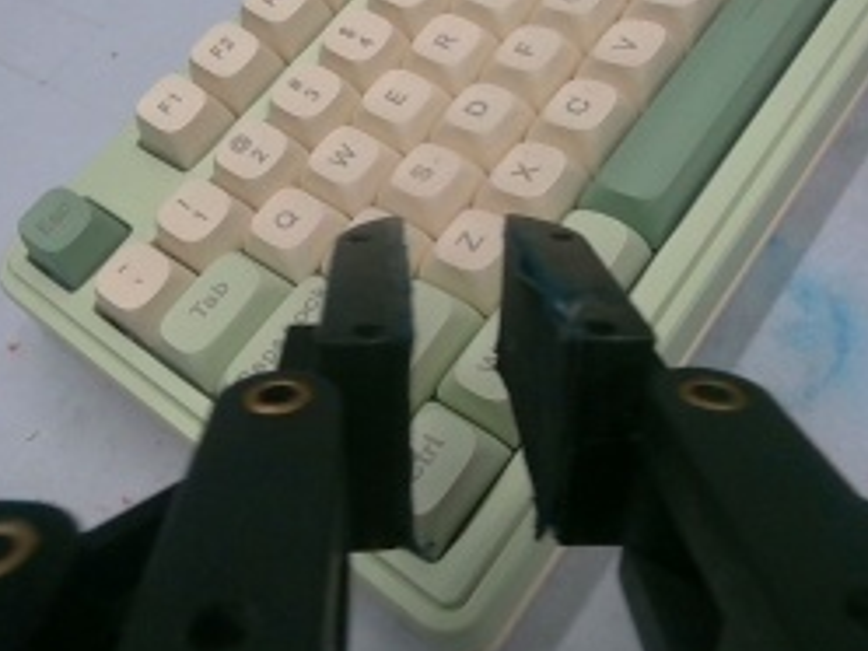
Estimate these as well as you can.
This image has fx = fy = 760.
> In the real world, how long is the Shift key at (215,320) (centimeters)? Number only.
2.6
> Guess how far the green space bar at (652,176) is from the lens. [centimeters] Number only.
14.3
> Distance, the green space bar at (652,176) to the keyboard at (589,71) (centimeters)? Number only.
3.3
